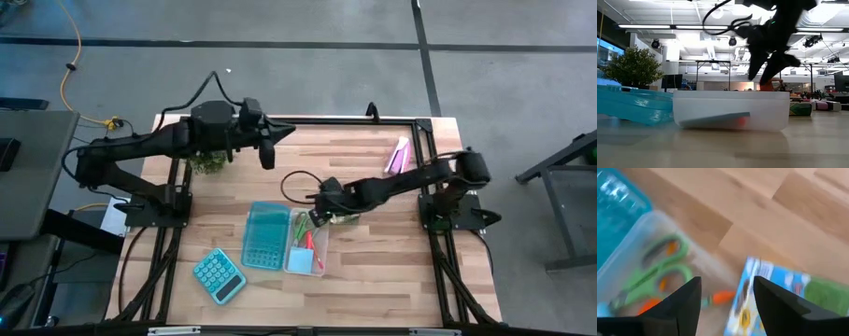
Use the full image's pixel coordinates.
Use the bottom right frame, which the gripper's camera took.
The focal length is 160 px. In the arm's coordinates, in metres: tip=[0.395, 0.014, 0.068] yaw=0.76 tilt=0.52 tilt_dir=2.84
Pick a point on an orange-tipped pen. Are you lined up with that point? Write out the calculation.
Orange-tipped pen: pixel (723, 297)
Where the gripper would land: (740, 277)
Error right in the picture: about -0.020 m
Error up in the picture: about -0.022 m
Picture right, in the arm's axes = (cos(yaw), sin(yaw)) = (cos(0.76), sin(0.76)) = (0.725, 0.689)
Picture up, in the arm's axes = (-sin(yaw), cos(yaw)) = (-0.689, 0.725)
Move = error right * picture right + error up * picture up = -0.020 * (0.725, 0.689) + (-0.022) * (-0.689, 0.725) = (0.001, -0.030) m
New position = tip + move = (0.395, 0.014) + (0.001, -0.030) = (0.396, -0.016) m
Length of the move = sqrt(0.001^2 + (-0.030)^2) = 0.030 m
Lined up (within 0.02 m)? 0.030 >= 0.02, so no
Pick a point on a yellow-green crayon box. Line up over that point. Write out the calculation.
Yellow-green crayon box: pixel (816, 295)
Where the gripper would land: (740, 277)
Error right in the picture: about 0.072 m
Error up in the picture: about -0.017 m
Picture right, in the arm's axes = (cos(yaw), sin(yaw)) = (cos(0.76), sin(0.76)) = (0.725, 0.689)
Picture up, in the arm's axes = (-sin(yaw), cos(yaw)) = (-0.689, 0.725)
Move = error right * picture right + error up * picture up = 0.072 * (0.725, 0.689) + (-0.017) * (-0.689, 0.725) = (0.064, 0.037) m
New position = tip + move = (0.395, 0.014) + (0.064, 0.037) = (0.459, 0.051) m
Length of the move = sqrt(0.064^2 + 0.037^2) = 0.074 m
Lined up already (within 0.02 m)? 0.074 >= 0.02, so no
